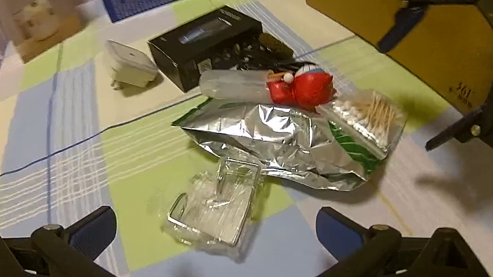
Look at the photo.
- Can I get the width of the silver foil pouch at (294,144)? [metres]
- It measures about 0.061 m.
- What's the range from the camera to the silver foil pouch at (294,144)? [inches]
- Looks like 9.7 in.
